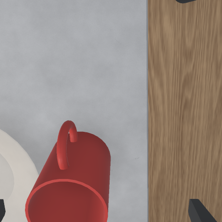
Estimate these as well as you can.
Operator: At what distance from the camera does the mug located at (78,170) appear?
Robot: Roughly 25.6 centimeters.
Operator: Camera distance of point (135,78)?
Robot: Estimated at 31.4 centimeters.
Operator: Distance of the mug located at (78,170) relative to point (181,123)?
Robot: Just about 90.0 centimeters.
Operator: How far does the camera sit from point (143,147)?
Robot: The camera is 34.8 centimeters from point (143,147).
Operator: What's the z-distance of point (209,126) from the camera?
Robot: 108.8 centimeters or so.
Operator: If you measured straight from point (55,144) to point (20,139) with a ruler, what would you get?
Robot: Somewhere around 5.3 centimeters.
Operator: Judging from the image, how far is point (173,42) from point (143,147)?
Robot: About 72.8 centimeters, straight-line.
